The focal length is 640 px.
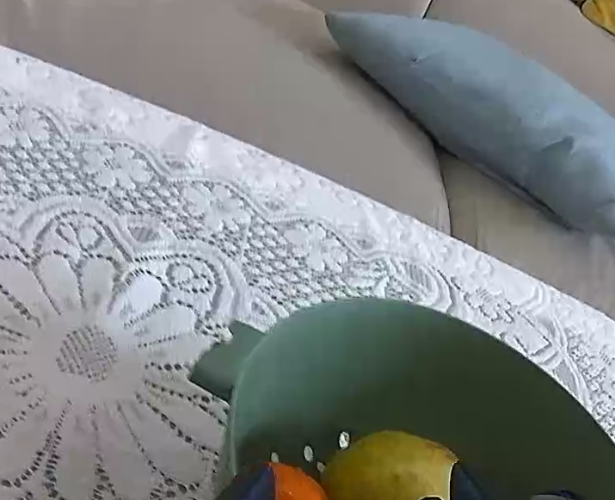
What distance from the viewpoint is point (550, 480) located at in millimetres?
272

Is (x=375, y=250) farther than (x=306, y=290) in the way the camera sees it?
Yes

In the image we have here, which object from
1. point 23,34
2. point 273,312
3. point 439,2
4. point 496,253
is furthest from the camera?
point 439,2

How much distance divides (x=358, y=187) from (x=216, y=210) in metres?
0.194

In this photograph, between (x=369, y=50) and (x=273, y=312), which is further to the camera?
(x=369, y=50)

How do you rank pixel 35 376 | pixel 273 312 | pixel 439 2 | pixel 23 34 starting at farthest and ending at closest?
pixel 439 2 → pixel 23 34 → pixel 273 312 → pixel 35 376

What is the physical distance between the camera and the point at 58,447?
231 mm

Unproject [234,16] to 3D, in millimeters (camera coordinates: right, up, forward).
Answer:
(-91, 282, 738)

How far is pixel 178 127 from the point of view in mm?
492

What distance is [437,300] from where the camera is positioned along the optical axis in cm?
45.9

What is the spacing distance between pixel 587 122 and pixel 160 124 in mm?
518

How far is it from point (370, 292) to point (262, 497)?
29.7 centimetres

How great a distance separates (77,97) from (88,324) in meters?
0.241

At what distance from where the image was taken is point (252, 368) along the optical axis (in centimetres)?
20.2

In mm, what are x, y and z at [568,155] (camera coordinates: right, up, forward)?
(292, 112, 678)

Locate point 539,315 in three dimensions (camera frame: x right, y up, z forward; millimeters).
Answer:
(199, -54, 524)

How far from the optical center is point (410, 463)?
22.7cm

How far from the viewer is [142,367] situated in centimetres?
28.5

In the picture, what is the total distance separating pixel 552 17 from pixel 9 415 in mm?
1239

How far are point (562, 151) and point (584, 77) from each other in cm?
63.7

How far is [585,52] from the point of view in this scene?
3.896 ft

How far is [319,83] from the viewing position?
27.57 inches

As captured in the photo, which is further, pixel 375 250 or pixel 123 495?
pixel 375 250
